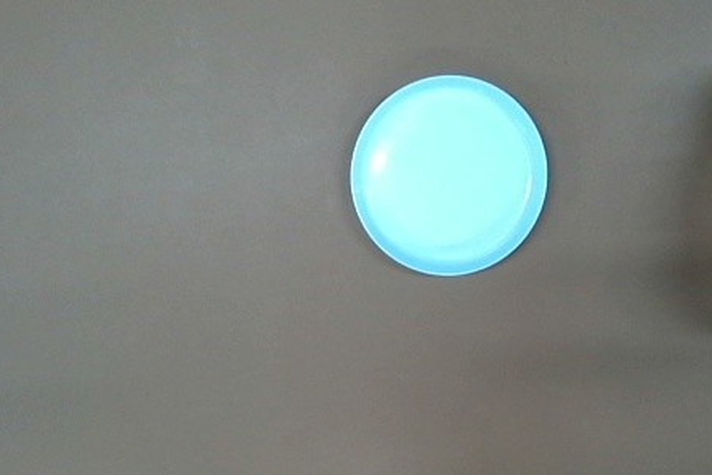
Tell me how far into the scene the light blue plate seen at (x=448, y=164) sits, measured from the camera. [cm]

59.7

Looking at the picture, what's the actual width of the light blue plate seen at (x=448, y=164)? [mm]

184

